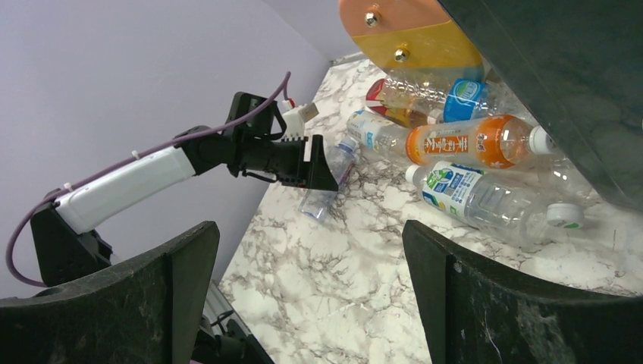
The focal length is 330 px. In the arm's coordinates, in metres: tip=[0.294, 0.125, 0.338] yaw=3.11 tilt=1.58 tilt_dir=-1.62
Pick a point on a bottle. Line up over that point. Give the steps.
Bottle: at (490, 201)
Going straight down, the gripper lands at: (544, 351)
Gap right in the picture ~ 0.022 m (measured in the arm's xy plane; from this camera angle, the point appears left of the landing spot)
Gap up in the picture ~ 0.144 m
Picture right, in the arm's axes = (cos(yaw), sin(yaw)) = (cos(3.11), sin(3.11)) = (-1.000, 0.032)
Picture up, in the arm's axes = (-sin(yaw), cos(yaw)) = (-0.032, -1.000)
Move = gap right * picture right + gap up * picture up = 0.022 * (-1.000, 0.032) + 0.144 * (-0.032, -1.000) = (-0.027, -0.143) m
Target = tip + move = (0.294, 0.125) + (-0.027, -0.143) = (0.267, -0.018) m
Length of the move = sqrt((-0.027)**2 + (-0.143)**2) = 0.146 m
Lined up before moving (within 0.02 m)? 0.146 >= 0.02, so no
